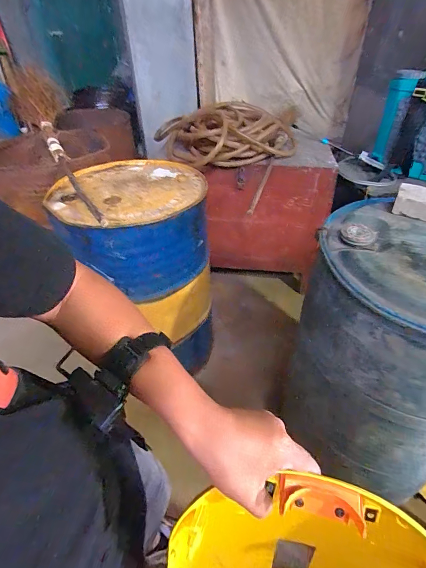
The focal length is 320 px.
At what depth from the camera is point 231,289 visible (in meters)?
2.028

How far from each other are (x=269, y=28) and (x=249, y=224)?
1.287 m

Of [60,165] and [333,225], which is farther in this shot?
[60,165]

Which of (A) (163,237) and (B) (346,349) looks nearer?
(B) (346,349)

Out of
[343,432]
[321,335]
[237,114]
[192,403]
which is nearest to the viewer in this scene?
[192,403]

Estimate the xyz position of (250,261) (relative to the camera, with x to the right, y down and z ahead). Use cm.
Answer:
(22.5, -13.8, 187.4)

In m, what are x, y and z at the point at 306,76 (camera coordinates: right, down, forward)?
(0.639, -1.418, 2.038)

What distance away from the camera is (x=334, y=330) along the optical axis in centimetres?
78.2

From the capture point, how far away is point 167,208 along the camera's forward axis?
105.6 cm

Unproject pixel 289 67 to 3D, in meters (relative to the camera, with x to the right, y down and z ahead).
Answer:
(0.507, -1.445, 1.988)

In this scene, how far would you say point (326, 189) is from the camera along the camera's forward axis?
1.496 m

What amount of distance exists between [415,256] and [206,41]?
1.897 m

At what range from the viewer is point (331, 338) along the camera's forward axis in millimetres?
800

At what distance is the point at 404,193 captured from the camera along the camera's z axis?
0.832 m

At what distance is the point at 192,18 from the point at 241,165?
1117mm

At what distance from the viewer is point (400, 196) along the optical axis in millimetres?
834

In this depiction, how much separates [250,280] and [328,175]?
2.838ft

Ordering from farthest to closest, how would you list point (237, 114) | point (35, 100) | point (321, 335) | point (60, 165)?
1. point (35, 100)
2. point (237, 114)
3. point (60, 165)
4. point (321, 335)

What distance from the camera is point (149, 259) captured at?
106.6 centimetres

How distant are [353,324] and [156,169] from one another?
39.22 inches

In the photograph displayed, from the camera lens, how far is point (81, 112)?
1821 mm

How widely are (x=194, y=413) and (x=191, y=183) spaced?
1025 millimetres

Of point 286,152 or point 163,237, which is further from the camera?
point 286,152
